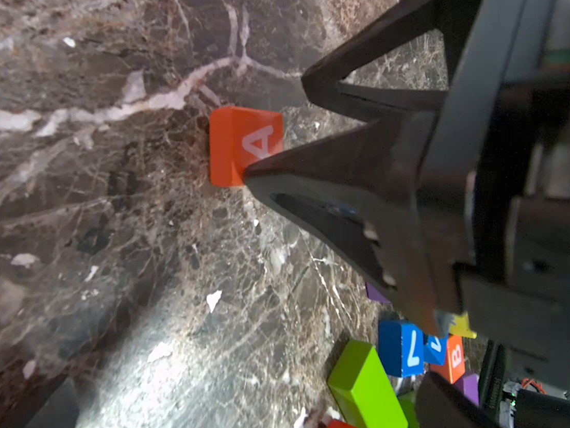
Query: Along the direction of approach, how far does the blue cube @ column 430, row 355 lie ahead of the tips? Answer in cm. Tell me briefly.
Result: Approximately 10.1cm.
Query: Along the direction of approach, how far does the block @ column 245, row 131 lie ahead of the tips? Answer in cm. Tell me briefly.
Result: Approximately 7.2cm.
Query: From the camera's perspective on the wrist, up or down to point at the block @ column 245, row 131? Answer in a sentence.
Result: The answer is up.
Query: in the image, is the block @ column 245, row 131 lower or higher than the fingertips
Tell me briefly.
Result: In the image, the block @ column 245, row 131 appears higher than the fingertips.
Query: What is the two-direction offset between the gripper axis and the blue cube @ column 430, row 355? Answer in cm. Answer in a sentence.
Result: Shift 12.6cm to the right and 10.9cm down.
